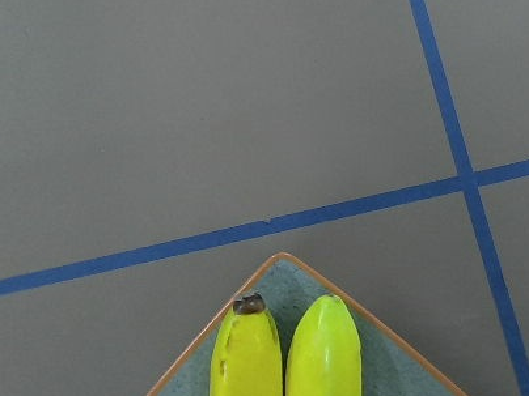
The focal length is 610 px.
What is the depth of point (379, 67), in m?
0.424
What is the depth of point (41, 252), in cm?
40.8
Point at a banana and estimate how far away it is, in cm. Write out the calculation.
Position in the image: (245, 374)
Edge pixels: (211, 363), (280, 363)
Size in pixels = 280 - 211 = 69 px
True size: about 3.6 cm
Depth = focal length * true size / size in pixels = 610 * 3.6 / 69 = 31.8 cm
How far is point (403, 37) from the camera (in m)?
0.428
